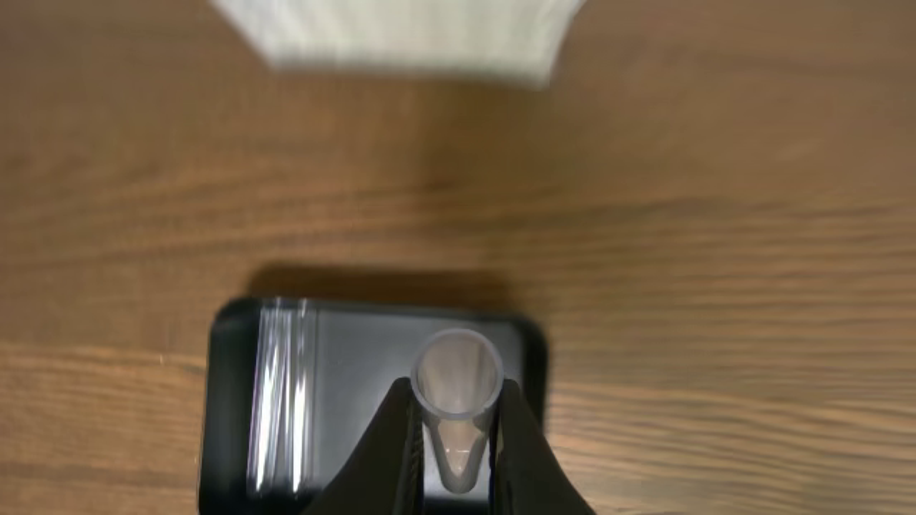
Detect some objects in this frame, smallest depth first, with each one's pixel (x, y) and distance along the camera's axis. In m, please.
- white ridged object: [521, 40]; 0.265 m
- black tray: [362, 348]; 0.285 m

